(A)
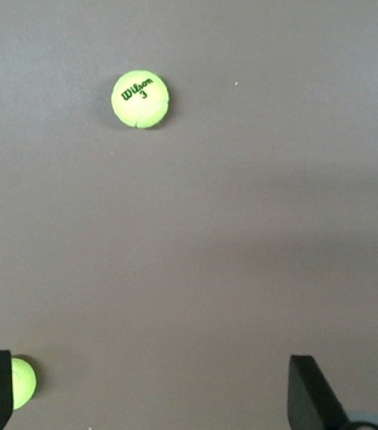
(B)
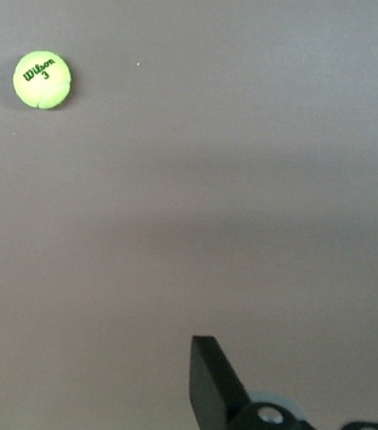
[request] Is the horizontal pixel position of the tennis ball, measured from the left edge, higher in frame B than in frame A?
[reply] no
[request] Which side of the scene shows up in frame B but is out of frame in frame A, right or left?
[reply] right
